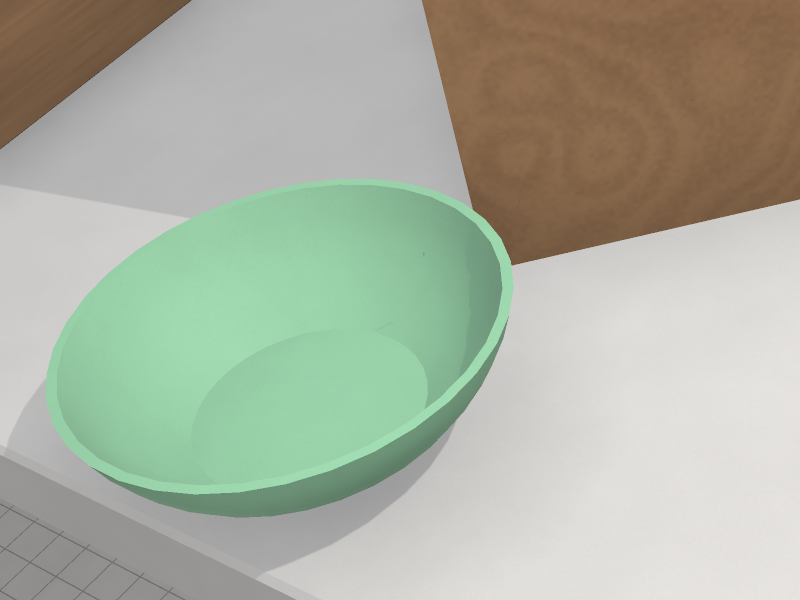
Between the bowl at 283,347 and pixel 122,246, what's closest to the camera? The bowl at 283,347
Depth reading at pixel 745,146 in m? Around 0.454 m
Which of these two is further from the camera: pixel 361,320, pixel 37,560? Pixel 37,560
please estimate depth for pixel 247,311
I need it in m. Around 0.466 m
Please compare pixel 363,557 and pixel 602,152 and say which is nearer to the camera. Pixel 363,557
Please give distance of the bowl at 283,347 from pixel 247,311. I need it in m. Around 0.016 m
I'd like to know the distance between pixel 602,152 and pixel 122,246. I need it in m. Around 0.176 m
